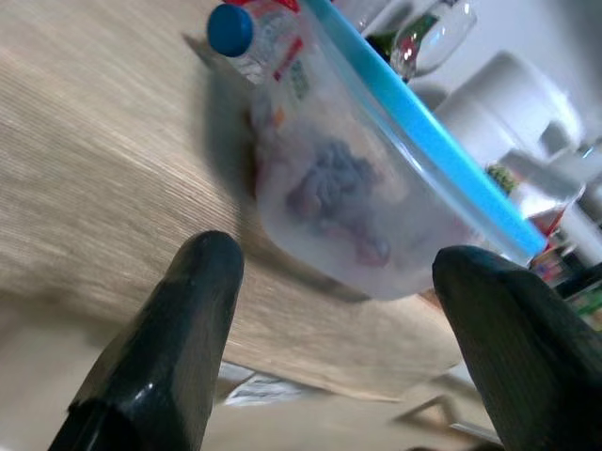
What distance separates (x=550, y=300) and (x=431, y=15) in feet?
1.918

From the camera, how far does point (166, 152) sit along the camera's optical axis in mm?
148

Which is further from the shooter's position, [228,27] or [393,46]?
[393,46]

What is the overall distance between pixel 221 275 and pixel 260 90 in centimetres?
12.8

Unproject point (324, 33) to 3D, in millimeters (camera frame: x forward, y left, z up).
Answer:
(138, -8, 70)

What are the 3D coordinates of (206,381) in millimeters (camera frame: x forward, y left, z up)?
(75, 19, -31)

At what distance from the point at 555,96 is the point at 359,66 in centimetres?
51.5

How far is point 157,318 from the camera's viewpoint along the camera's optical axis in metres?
0.065

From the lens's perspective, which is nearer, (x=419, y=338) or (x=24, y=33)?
(x=24, y=33)

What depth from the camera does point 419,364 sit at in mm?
275

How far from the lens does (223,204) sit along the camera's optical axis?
0.158 metres

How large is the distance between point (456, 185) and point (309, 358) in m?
0.157

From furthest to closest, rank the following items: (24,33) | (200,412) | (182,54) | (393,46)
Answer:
(393,46) → (182,54) → (24,33) → (200,412)

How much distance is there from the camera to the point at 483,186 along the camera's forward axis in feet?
0.415

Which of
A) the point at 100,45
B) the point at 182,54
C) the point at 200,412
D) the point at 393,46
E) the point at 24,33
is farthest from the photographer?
the point at 393,46

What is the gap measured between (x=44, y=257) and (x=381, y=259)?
0.440 ft

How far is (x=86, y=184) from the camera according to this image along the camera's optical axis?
129 mm

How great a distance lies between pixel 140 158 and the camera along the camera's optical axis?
13.6 cm

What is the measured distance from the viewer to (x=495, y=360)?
0.075 m

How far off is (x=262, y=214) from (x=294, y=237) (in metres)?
0.017

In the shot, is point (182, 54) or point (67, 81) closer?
point (67, 81)

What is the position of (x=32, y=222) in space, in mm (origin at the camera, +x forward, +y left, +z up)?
(133, 95, 2)

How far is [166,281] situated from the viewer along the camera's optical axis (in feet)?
0.252
